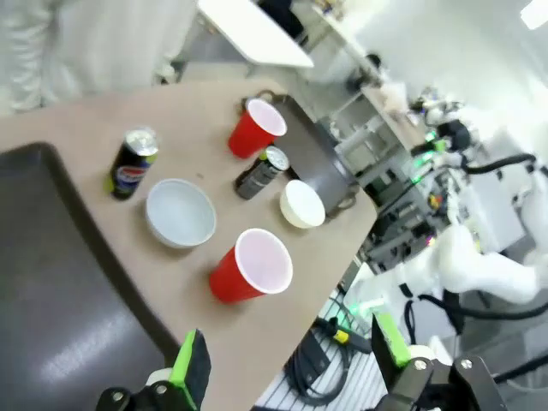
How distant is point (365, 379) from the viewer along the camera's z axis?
78.6 cm

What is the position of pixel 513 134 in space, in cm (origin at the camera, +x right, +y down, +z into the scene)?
(57.4, -18.3, 57.0)

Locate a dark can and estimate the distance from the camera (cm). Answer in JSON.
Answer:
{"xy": [261, 171], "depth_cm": 55.4}

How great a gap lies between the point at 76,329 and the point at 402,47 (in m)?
4.612

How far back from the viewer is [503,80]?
9.790ft

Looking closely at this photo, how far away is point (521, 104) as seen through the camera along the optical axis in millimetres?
2946

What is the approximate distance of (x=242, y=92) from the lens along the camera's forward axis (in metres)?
0.833

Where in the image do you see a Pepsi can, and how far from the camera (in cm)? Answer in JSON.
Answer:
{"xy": [133, 163], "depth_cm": 37.5}

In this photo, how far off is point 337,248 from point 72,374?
2.067 ft

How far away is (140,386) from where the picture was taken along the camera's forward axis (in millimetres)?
318

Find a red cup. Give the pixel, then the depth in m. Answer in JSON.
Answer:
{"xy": [253, 265], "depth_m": 0.463}

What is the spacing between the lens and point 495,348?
232.5 cm

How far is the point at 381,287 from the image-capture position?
0.884 metres

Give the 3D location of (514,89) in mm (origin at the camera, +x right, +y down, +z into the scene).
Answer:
(3112, -1563, 2930)

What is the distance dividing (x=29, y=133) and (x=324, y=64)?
3.913m

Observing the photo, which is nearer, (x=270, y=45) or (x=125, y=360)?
(x=125, y=360)

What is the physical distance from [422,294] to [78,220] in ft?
2.876

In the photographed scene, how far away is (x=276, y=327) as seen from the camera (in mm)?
509

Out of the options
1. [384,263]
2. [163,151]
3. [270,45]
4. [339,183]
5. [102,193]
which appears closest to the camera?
[102,193]

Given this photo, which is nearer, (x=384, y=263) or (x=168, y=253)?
(x=168, y=253)

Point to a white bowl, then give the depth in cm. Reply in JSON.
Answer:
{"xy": [180, 211], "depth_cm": 49.5}
